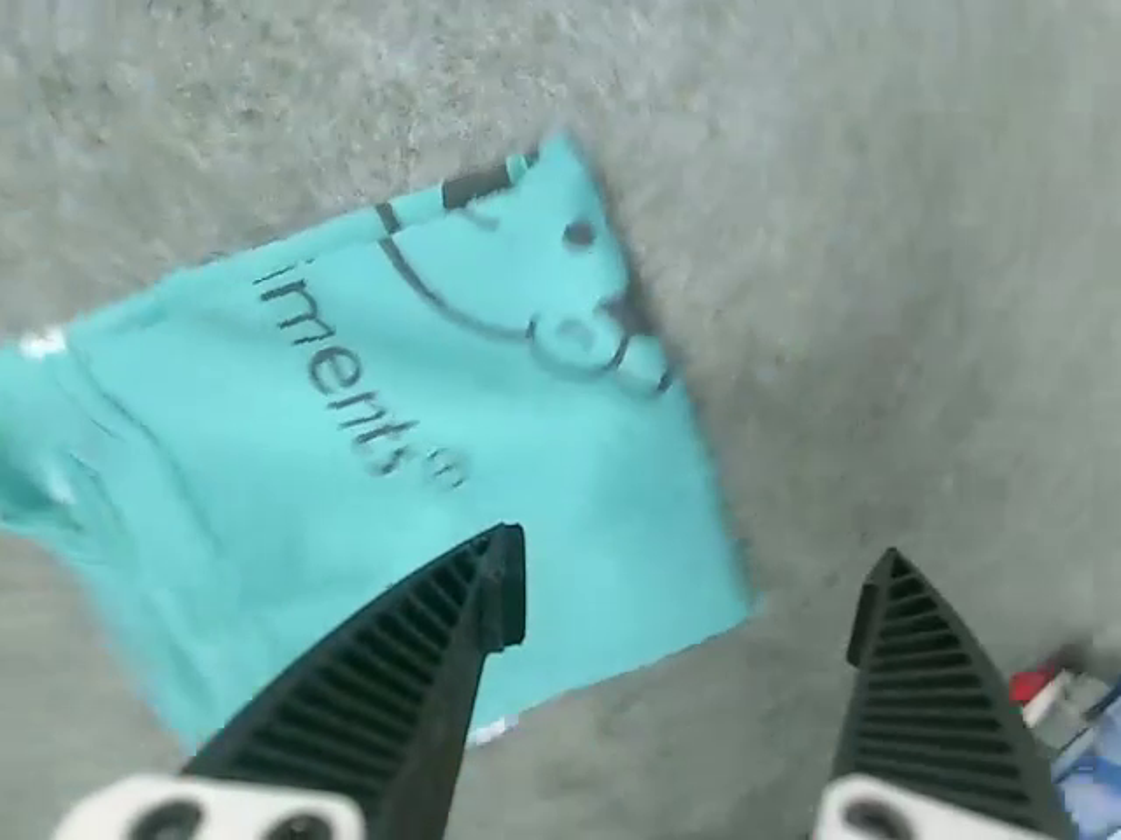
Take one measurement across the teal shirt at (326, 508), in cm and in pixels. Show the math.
True span ≈ 18.1 cm
Endpoints: (92, 593), (680, 380)
Span in the image = √((680 − 92)² + (593 − 380)²) = 625 px
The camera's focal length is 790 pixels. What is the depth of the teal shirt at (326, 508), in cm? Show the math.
Distance = focal length × true span ÷ span in the image = 790 × 18.1 ÷ 625 = 22.9 cm
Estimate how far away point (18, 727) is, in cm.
22.1
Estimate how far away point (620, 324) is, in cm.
24.5
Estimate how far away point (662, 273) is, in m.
0.248
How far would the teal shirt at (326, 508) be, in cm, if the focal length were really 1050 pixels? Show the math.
Distance = focal length × true span ÷ span in the image = 1050 × 18.1 ÷ 625 = 30.4 cm
